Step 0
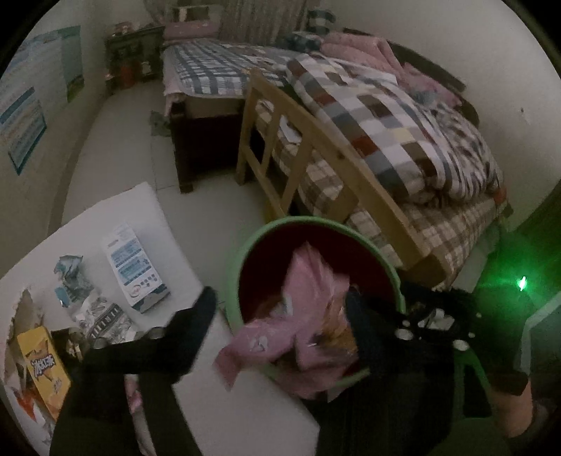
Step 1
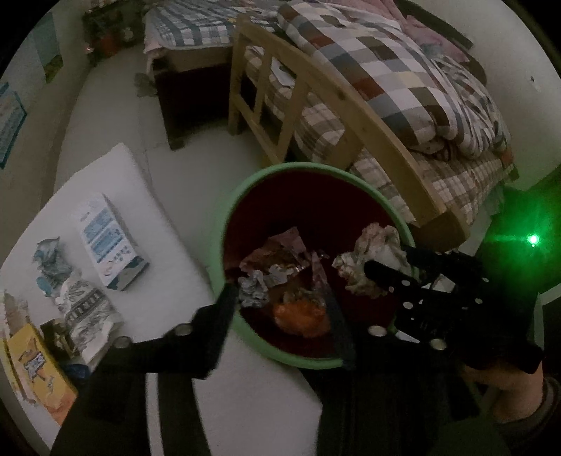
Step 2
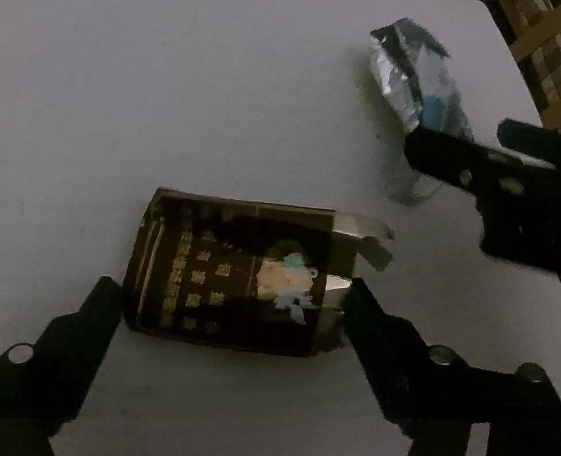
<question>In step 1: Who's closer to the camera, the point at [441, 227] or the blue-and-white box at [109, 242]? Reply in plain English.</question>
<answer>It looks like the blue-and-white box at [109, 242] is nearer.</answer>
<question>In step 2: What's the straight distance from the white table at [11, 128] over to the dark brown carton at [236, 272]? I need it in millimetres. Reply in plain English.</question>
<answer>Roughly 115 millimeters.</answer>
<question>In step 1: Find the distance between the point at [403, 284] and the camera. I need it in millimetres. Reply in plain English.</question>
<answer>138 millimeters, roughly.</answer>
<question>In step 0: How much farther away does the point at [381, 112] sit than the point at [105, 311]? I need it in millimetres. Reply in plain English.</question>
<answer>Estimated 268 millimeters.</answer>
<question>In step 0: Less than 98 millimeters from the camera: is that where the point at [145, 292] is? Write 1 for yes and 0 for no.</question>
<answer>0</answer>
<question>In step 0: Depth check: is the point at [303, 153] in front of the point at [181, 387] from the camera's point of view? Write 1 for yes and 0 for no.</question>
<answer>0</answer>
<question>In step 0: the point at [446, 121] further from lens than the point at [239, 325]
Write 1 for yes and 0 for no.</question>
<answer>1</answer>
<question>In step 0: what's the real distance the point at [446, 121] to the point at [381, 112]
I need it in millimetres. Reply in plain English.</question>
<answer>885 millimeters or so.</answer>
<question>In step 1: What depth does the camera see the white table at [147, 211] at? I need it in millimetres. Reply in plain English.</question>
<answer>About 228 millimeters.</answer>
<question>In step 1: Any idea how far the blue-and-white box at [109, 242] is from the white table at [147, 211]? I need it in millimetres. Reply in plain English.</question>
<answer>~70 millimeters</answer>
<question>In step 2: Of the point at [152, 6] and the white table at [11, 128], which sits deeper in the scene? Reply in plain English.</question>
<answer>The point at [152, 6] is further.</answer>
